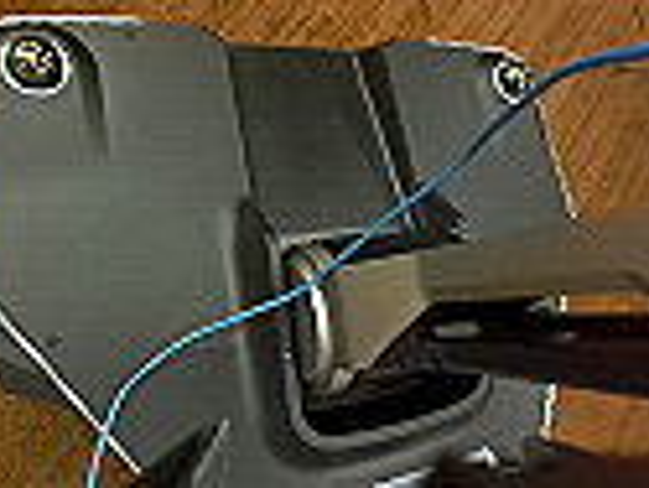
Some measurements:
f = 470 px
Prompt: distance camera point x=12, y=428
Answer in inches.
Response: 23.4

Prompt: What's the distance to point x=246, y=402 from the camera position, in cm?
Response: 37.9

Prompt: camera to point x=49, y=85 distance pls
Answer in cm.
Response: 37.5

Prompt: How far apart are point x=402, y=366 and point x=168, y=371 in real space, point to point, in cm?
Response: 18.1

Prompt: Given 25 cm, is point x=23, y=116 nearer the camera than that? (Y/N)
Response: N

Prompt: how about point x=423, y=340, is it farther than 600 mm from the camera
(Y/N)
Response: N

